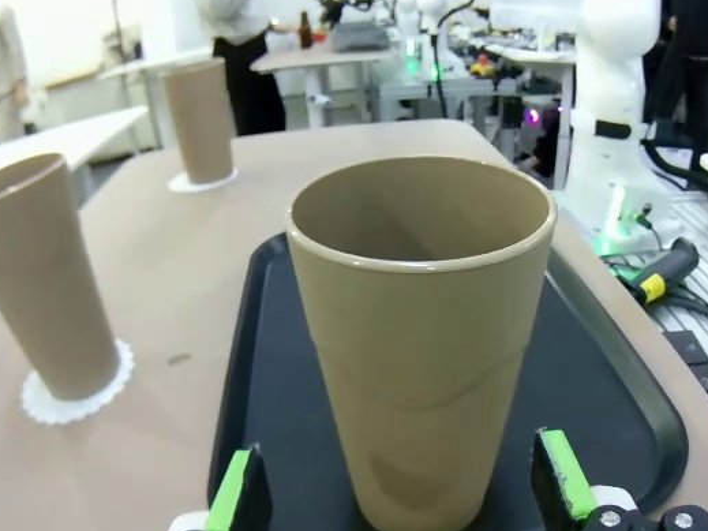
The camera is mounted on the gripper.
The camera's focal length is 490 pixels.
Let me know the depth of point (255, 146). Tell me briefly. Estimated at 773 mm.
Identify whichever of point (625, 320) and point (610, 515) lies farther from the camera. Tell me briefly. Point (625, 320) is the farther one.
What's the z-distance of point (570, 325) from the camera? Tell me briefly. It's about 336 mm away.
Compared to point (453, 266), how much farther from the lens is point (49, 73)? Tell me briefly. Around 3140 mm deeper.
